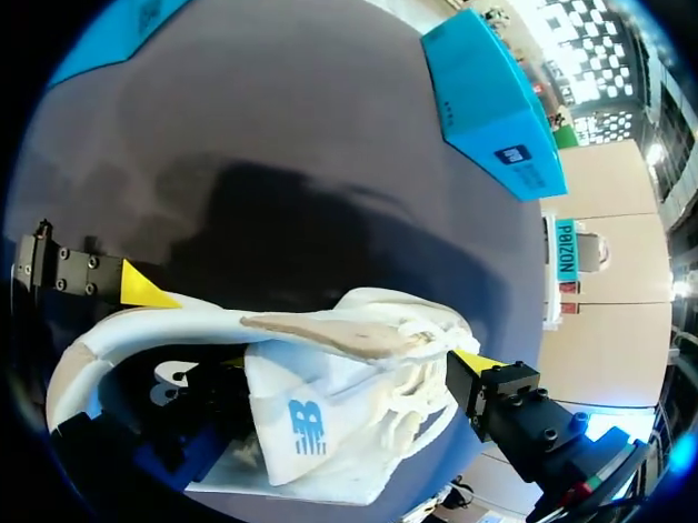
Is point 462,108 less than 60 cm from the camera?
yes
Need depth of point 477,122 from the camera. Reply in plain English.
Point 477,122 appears at a camera distance of 23.2 cm.
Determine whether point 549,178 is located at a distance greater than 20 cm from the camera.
yes
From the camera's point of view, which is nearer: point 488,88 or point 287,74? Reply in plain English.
Checking point 488,88 against point 287,74, the one with less depth is point 287,74.
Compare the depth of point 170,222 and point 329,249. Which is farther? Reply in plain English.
Checking point 170,222 against point 329,249, the farther from the camera turns out to be point 329,249.
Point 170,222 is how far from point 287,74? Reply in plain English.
distance from point 287,74 to point 170,222 is roughly 16.7 cm
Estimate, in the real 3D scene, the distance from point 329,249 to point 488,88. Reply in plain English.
Point 329,249 and point 488,88 are 29.8 cm apart.
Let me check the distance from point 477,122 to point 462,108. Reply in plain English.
A string stretched from point 477,122 to point 462,108 would measure 3.8 cm.
